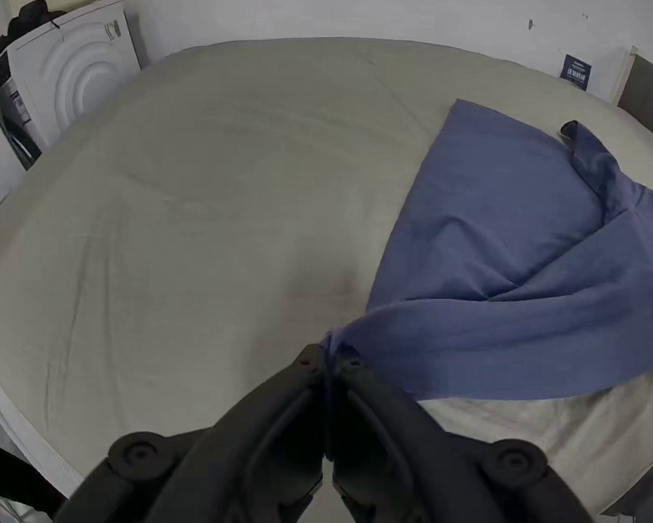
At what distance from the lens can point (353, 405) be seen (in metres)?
0.079

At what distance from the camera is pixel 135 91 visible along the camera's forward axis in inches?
19.18

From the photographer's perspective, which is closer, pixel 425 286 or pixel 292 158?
pixel 425 286

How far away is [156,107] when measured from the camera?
1.274 ft

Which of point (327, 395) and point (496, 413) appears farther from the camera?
point (496, 413)

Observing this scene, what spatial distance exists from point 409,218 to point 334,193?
70 mm

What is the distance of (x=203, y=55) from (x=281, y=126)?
2.177ft

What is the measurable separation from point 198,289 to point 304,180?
0.448 ft

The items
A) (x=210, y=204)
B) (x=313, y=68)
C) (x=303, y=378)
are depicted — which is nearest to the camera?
(x=303, y=378)

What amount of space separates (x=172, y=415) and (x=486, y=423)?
19.7cm

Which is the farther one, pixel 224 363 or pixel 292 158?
pixel 292 158

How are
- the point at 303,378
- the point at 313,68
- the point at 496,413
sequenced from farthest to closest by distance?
the point at 313,68
the point at 496,413
the point at 303,378

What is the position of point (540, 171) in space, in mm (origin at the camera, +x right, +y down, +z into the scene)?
(261, -103, 247)

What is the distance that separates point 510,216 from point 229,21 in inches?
43.84

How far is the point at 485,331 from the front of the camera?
0.502ft

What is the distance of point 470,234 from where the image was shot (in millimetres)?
194

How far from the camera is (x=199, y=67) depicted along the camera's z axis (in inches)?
20.93

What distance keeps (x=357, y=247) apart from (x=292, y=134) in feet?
0.580

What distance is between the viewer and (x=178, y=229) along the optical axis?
219 mm

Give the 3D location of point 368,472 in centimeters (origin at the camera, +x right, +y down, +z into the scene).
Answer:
(1.3, 6.9, 7.0)

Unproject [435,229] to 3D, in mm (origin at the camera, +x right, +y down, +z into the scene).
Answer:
(87, -24, 201)

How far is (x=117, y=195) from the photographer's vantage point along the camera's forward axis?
0.818 ft

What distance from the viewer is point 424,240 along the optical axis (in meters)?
0.198
